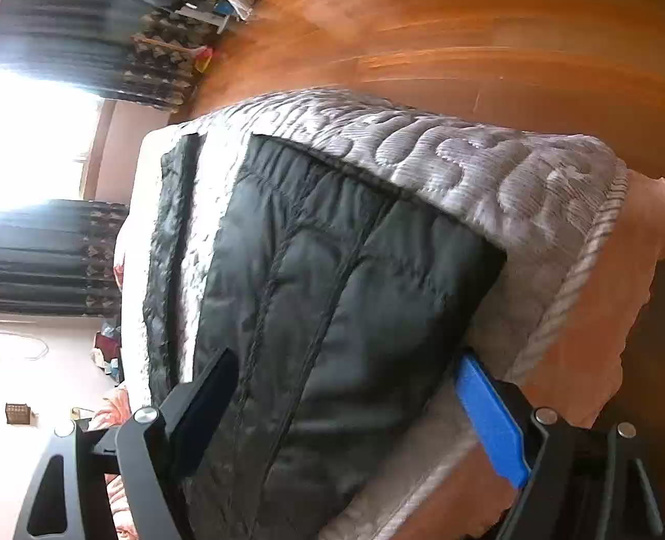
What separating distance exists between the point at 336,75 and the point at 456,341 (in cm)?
106.9

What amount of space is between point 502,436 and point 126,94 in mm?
3383

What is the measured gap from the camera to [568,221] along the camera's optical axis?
0.098 m

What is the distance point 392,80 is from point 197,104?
227.9 centimetres

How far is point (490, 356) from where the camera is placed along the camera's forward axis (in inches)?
4.51

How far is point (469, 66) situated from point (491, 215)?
0.693m

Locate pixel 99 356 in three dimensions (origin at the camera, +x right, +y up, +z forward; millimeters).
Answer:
(-2180, -800, 2264)

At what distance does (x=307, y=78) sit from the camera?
3.474 ft

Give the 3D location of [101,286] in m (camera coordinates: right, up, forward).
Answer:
(-2.491, -0.174, 2.726)

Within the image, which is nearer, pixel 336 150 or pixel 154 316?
pixel 336 150

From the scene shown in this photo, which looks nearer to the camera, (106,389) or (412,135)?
(412,135)

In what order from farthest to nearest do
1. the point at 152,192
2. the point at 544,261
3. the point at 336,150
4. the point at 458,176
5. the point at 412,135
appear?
the point at 152,192, the point at 336,150, the point at 412,135, the point at 458,176, the point at 544,261

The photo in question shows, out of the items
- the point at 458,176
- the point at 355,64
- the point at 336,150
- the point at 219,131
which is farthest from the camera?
the point at 355,64

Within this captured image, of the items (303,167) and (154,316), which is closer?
(303,167)

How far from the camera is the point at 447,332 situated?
0.117 meters

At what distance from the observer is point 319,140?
0.623 ft

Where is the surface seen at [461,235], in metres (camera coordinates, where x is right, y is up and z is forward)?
(0.049, 0.013, 0.113)

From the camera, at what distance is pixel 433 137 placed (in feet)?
0.460

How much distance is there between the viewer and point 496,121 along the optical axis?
0.539 metres

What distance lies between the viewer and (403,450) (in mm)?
137

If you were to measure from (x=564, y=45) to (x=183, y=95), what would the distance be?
314.2cm

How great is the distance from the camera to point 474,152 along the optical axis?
12.6 cm

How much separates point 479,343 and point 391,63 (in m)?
0.893
